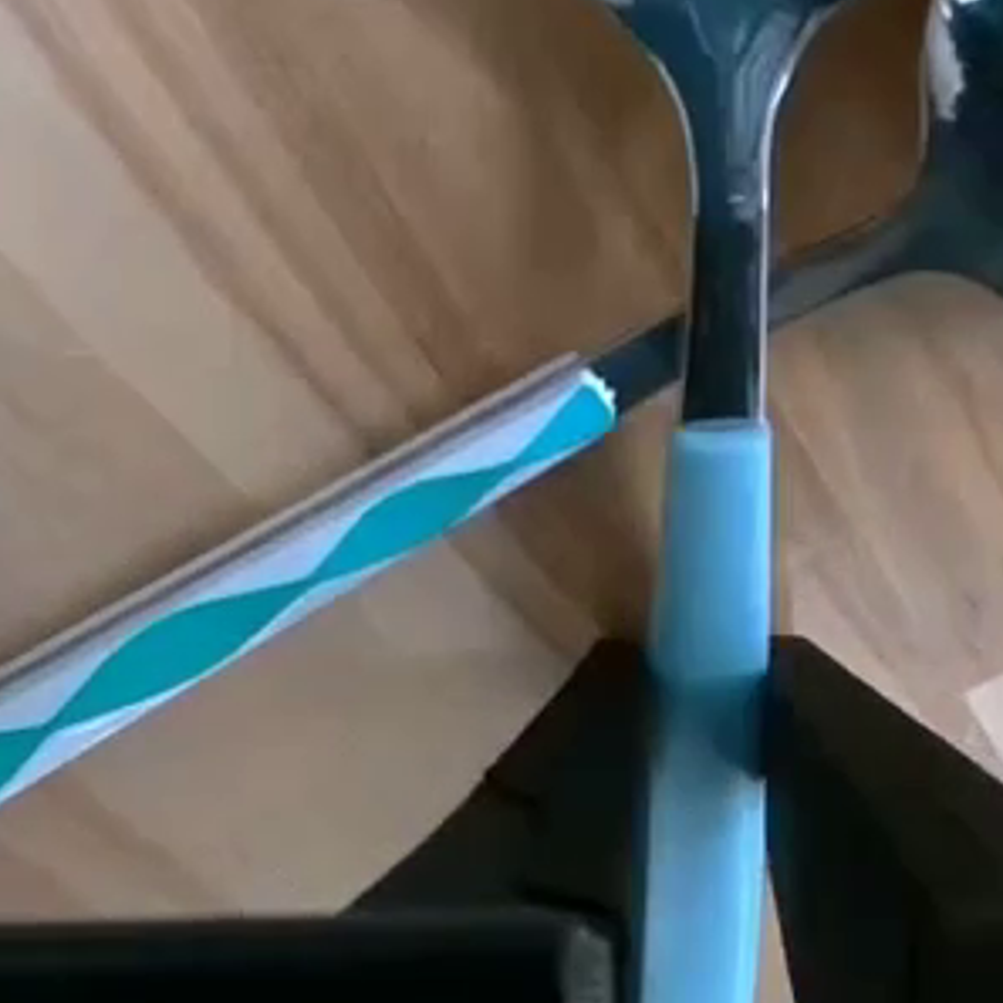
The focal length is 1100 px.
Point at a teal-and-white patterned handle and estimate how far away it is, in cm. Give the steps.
Position in the image: (173, 687)
Opposite edges: (143, 593), (197, 683)
Size in the image = √((197 - 143)² + (683 - 593)²) = 105 px
Physical size ≈ 1.0 cm
Depth = focal length · physical size / size in the image = 1100 · 1.0 / 105 = 10.5 cm
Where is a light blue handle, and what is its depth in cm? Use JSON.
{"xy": [717, 552], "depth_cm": 9.2}
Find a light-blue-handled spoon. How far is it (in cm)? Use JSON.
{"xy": [717, 295], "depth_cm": 8.6}
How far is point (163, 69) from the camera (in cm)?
8.3
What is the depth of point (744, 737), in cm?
9.7
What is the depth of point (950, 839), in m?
0.07
